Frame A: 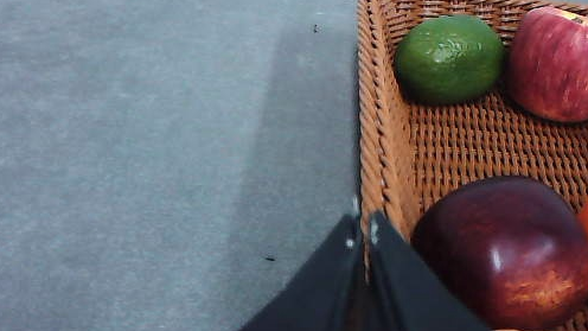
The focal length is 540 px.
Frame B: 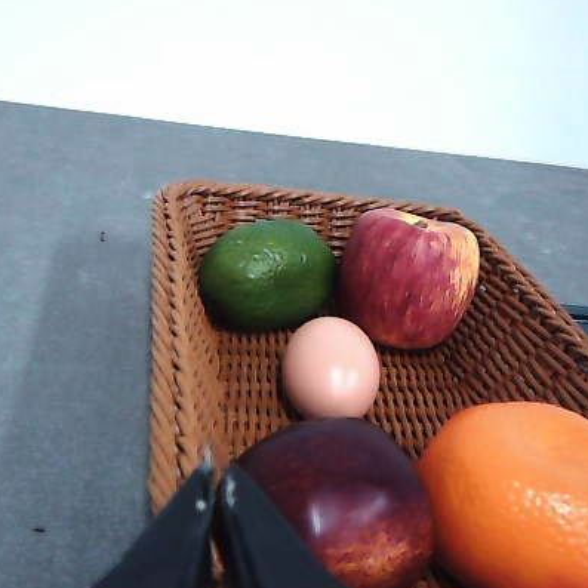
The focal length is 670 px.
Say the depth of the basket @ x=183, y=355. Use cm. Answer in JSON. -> {"value_cm": 24.9}
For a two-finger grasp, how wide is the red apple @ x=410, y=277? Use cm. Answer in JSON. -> {"value_cm": 6.8}
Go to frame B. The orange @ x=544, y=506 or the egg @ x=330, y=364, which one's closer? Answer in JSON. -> {"value": "orange"}
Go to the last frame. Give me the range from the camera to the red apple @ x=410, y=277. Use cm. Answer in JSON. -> {"value_cm": 33.3}
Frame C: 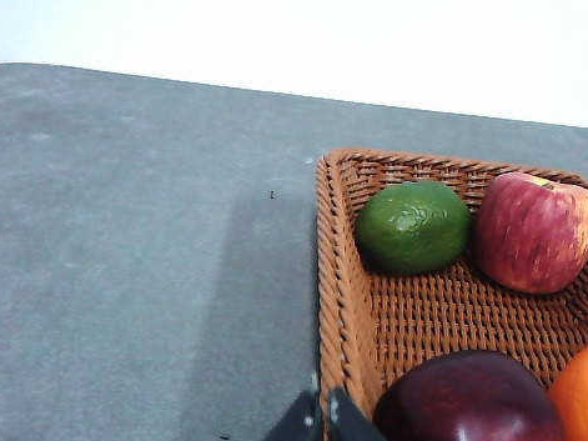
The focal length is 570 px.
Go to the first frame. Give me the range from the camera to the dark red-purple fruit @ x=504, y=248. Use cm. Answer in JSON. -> {"value_cm": 19.0}
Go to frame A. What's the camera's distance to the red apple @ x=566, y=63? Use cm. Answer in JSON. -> {"value_cm": 32.5}
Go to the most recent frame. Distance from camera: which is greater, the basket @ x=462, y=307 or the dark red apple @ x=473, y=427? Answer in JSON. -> {"value": "basket"}
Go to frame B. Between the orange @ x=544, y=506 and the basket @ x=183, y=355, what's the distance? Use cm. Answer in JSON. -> {"value_cm": 12.8}
